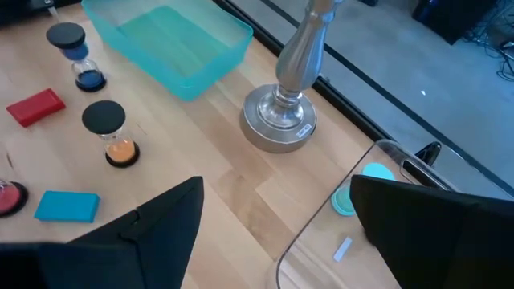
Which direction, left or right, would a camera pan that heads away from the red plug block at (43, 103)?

Right

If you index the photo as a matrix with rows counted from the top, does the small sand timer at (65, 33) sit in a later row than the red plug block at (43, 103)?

No

